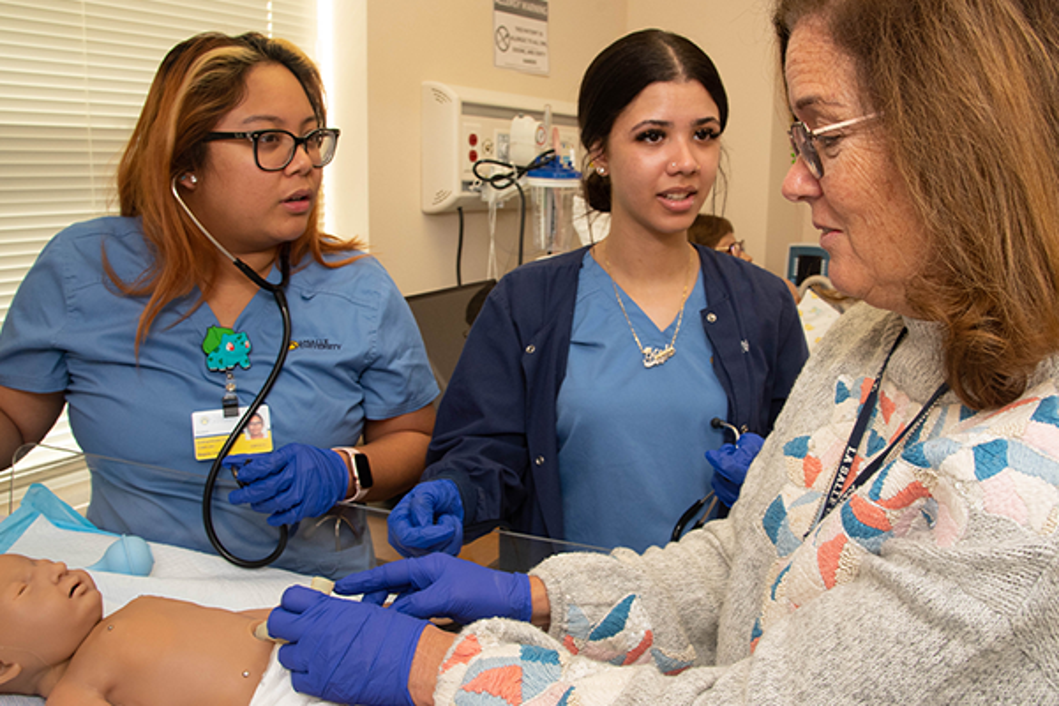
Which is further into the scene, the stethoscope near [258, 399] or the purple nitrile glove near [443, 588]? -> The stethoscope.
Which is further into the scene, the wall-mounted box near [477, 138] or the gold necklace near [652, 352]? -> The wall-mounted box.
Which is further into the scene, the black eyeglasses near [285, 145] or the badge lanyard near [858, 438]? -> The black eyeglasses.
